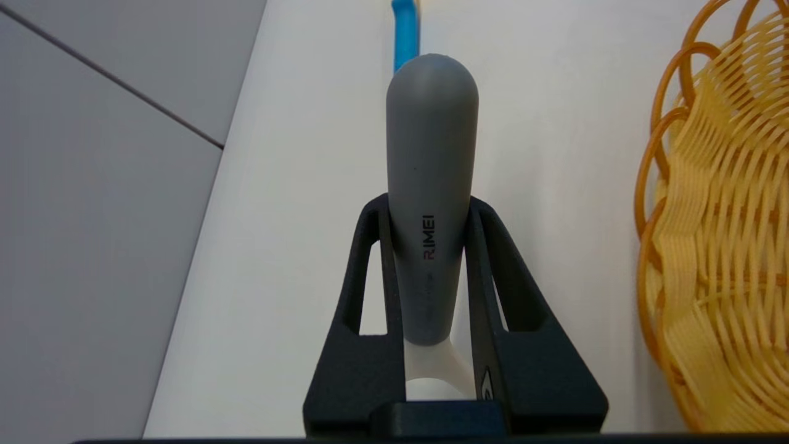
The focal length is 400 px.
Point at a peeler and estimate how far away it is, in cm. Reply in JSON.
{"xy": [431, 172], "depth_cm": 10.3}
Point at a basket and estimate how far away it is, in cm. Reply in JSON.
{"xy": [721, 246], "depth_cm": 14.8}
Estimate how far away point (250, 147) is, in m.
0.292
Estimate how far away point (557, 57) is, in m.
0.219
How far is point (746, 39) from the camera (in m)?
0.148
